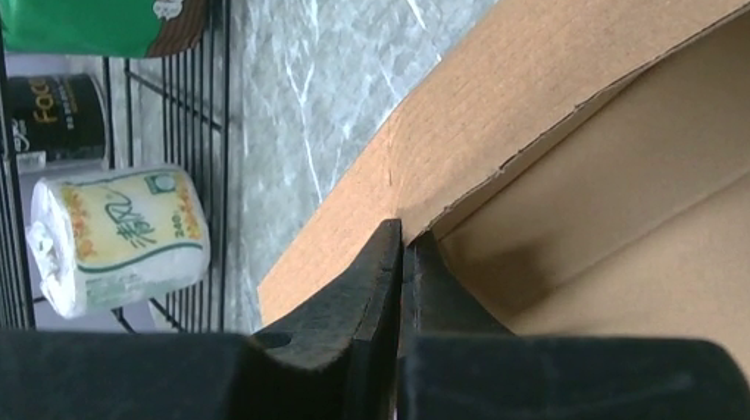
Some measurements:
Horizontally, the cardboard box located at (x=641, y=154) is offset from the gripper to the right.
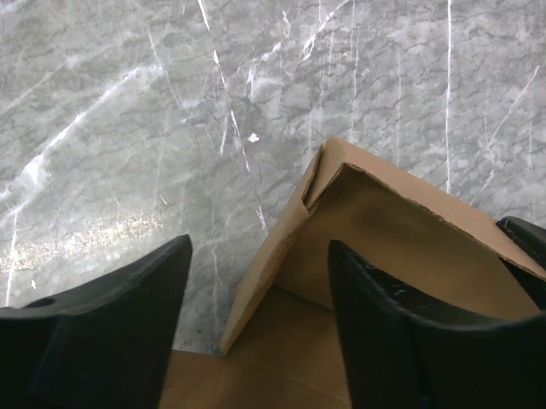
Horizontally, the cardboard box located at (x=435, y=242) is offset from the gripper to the right.
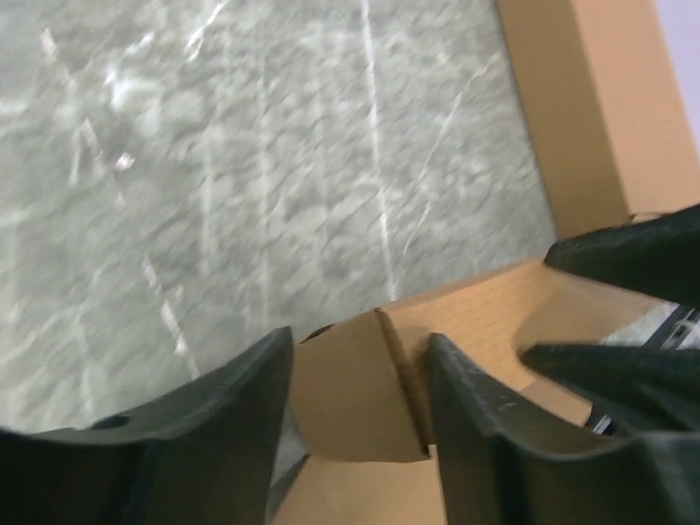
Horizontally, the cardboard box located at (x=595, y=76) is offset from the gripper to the right.
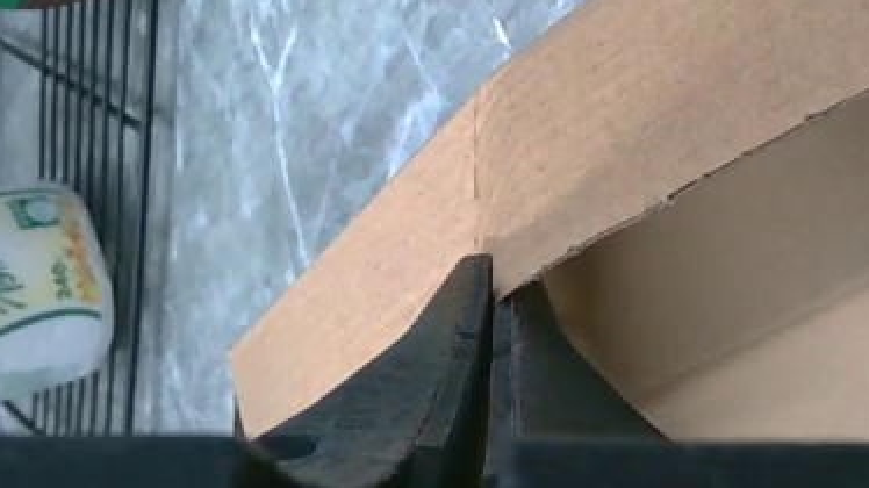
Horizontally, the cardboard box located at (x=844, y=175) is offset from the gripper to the right.
